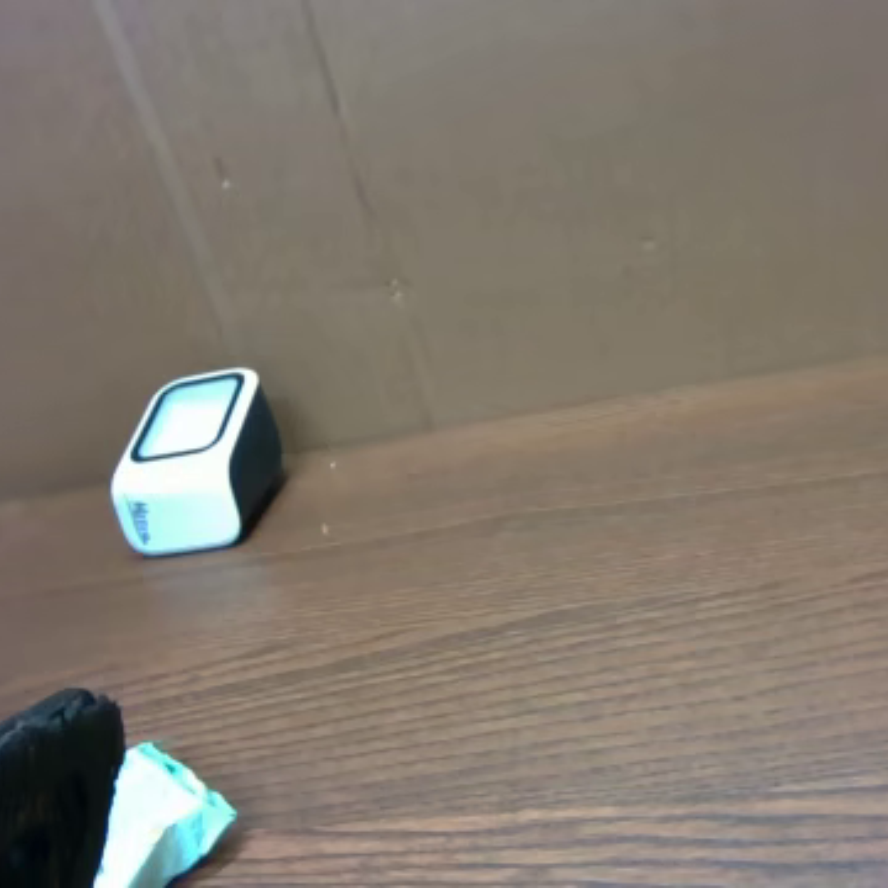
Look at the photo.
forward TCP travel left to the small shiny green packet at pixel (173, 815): 14.4 centimeters
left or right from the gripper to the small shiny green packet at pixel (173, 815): Left
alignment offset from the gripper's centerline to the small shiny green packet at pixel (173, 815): Left: 13.7 centimeters and down: 18.5 centimeters
